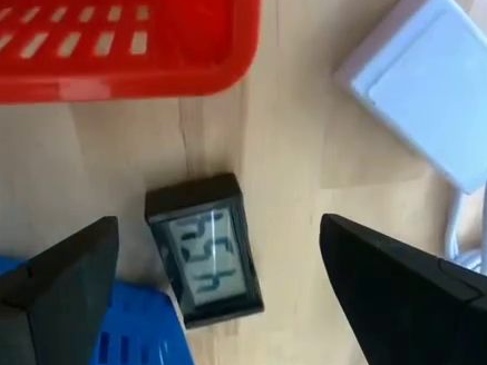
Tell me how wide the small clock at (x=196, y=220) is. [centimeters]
about 3.3 cm
